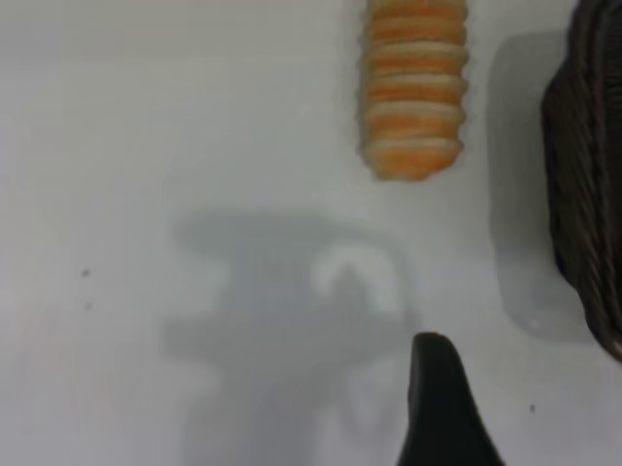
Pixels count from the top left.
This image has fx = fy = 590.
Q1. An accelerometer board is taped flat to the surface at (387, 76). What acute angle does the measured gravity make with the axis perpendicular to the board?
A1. 27 degrees

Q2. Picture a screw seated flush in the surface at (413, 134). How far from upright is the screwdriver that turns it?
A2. 10 degrees

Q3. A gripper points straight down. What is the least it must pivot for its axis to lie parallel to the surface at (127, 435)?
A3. 90 degrees

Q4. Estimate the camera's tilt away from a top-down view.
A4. 4 degrees

